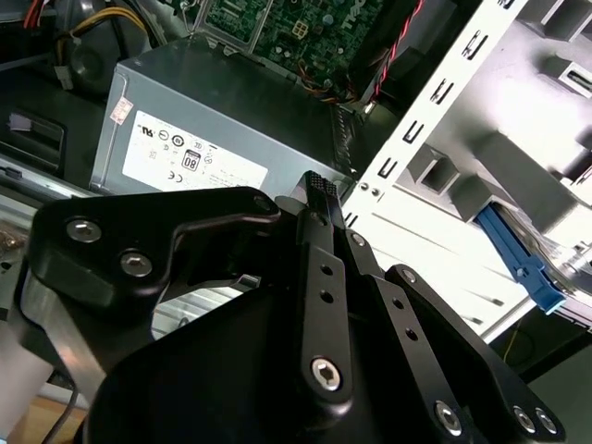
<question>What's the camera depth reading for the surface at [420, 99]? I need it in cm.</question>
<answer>17.0</answer>
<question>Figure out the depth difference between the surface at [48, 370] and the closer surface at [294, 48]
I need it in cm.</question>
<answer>10.0</answer>
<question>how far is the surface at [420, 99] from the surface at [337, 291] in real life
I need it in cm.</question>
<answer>12.1</answer>
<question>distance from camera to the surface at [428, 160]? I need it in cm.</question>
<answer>32.9</answer>
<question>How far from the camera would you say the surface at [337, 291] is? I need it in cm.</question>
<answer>8.7</answer>
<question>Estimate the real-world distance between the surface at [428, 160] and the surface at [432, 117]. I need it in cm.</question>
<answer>16.4</answer>
